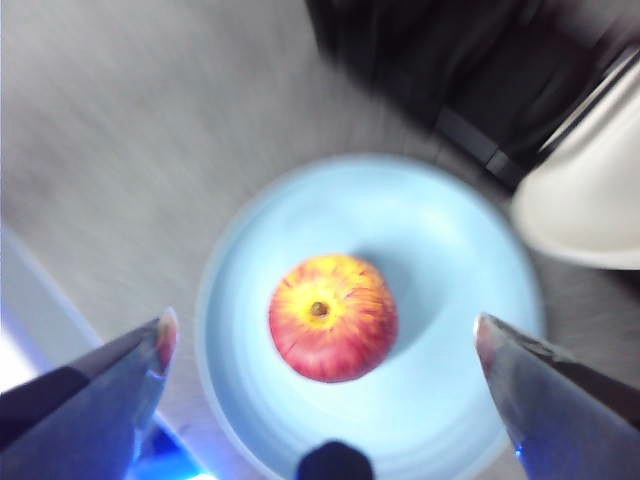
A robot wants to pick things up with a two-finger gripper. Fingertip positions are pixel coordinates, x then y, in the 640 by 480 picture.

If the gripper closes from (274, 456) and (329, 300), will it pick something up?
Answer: No

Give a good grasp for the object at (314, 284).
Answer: [[325, 239], [344, 398]]

